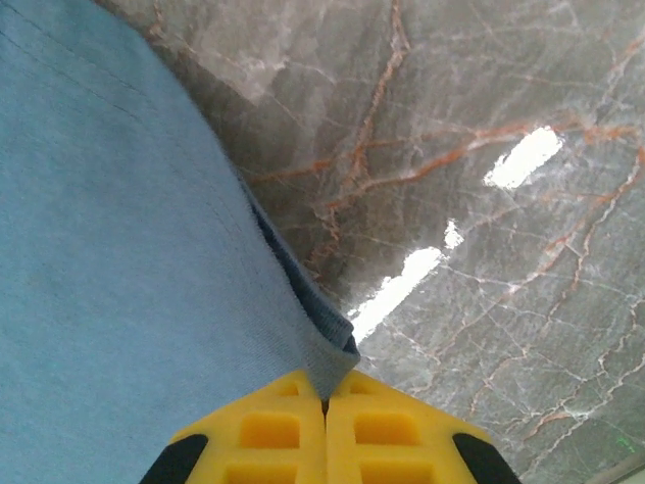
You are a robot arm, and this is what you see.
The table near (487, 201) lies at roughly 102 mm from the camera.
The spot at pixel (346, 147) lies at roughly 100 mm from the camera.
The spot at pixel (522, 431) lies at roughly 133 mm from the camera.
The t-shirt near (119, 283) lies at roughly 121 mm from the camera.
